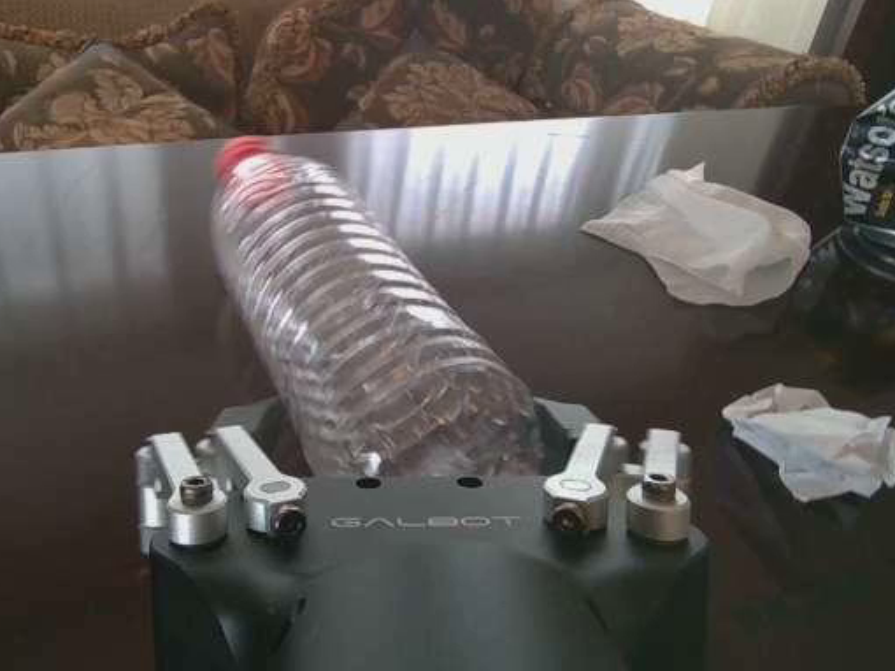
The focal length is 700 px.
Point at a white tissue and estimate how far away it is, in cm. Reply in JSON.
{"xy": [718, 245], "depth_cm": 33.7}
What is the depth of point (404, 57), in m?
1.414
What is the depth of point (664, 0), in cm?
221.6
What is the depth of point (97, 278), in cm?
32.4
